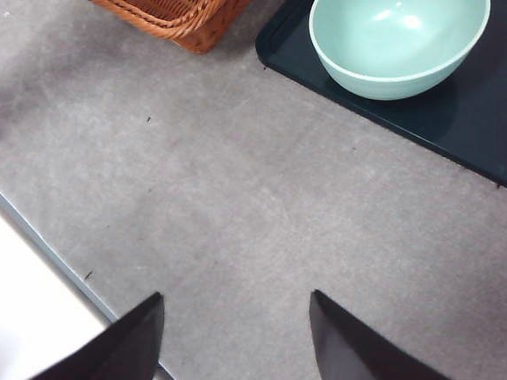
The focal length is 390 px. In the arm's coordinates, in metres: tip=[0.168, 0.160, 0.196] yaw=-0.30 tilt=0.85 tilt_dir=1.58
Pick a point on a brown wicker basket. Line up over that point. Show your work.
Brown wicker basket: at (196, 24)
Going straight down, the gripper lands at: (315, 352)
Error right in the picture ≈ -0.070 m
Error up in the picture ≈ 0.254 m
Picture right, in the arm's axes = (cos(yaw), sin(yaw)) = (cos(-0.30), sin(-0.30)) = (0.955, -0.296)
Picture up, in the arm's axes = (-sin(yaw), cos(yaw)) = (0.296, 0.955)
Move = error right × picture right + error up × picture up = -0.070 × (0.955, -0.296) + 0.254 × (0.296, 0.955) = (0.008, 0.263) m
Goal = tip + move = (0.168, 0.160) + (0.008, 0.263) = (0.176, 0.423) m
Length of the move = √(0.008² + 0.263²) = 0.263 m
Lined up already (within 0.02 m)? 0.263 ≥ 0.02, so no
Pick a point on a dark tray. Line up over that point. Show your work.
Dark tray: at (459, 118)
Going straight down, the gripper lands at: (315, 352)
Error right in the picture ≈ 0.120 m
Error up in the picture ≈ 0.164 m
Picture right, in the arm's axes = (cos(yaw), sin(yaw)) = (cos(-0.30), sin(-0.30)) = (0.955, -0.296)
Picture up, in the arm's axes = (-sin(yaw), cos(yaw)) = (0.296, 0.955)
Move = error right × picture right + error up × picture up = 0.120 × (0.955, -0.296) + 0.164 × (0.296, 0.955) = (0.163, 0.121) m
Goal = tip + move = (0.168, 0.160) + (0.163, 0.121) = (0.331, 0.281) m
Length of the move = √(0.163² + 0.121²) = 0.203 m
Lined up already (within 0.02 m)? 0.203 ≥ 0.02, so no
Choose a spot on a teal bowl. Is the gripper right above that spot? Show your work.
Teal bowl: at (384, 48)
Going straight down, the gripper lands at: (315, 352)
Error right in the picture ≈ 0.077 m
Error up in the picture ≈ 0.241 m
Picture right, in the arm's axes = (cos(yaw), sin(yaw)) = (cos(-0.30), sin(-0.30)) = (0.955, -0.296)
Picture up, in the arm's axes = (-sin(yaw), cos(yaw)) = (0.296, 0.955)
Move = error right × picture right + error up × picture up = 0.077 × (0.955, -0.296) + 0.241 × (0.296, 0.955) = (0.145, 0.207) m
Goal = tip + move = (0.168, 0.160) + (0.145, 0.207) = (0.313, 0.367) m
Length of the move = √(0.145² + 0.207²) = 0.253 m
Lined up (within 0.02 m)? 0.253 ≥ 0.02, so no
